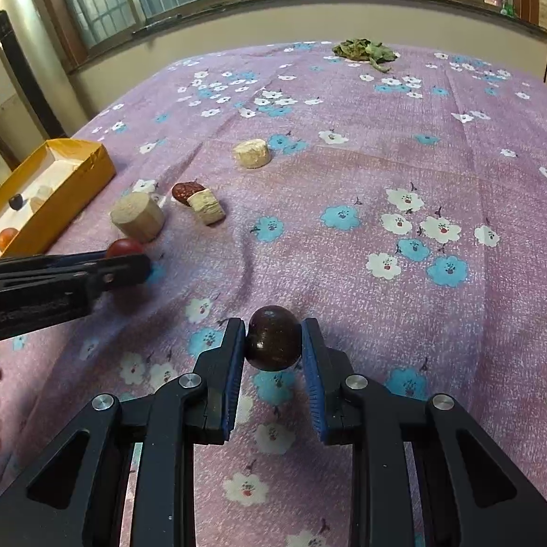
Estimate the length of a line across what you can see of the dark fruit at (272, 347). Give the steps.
Physical span ≈ 2.8 cm
Opposite edges: (272, 305), (272, 371)
Span in the image = 371 − 305 = 66 px
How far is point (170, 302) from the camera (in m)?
0.169
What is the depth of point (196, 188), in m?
0.214
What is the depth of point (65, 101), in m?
1.367
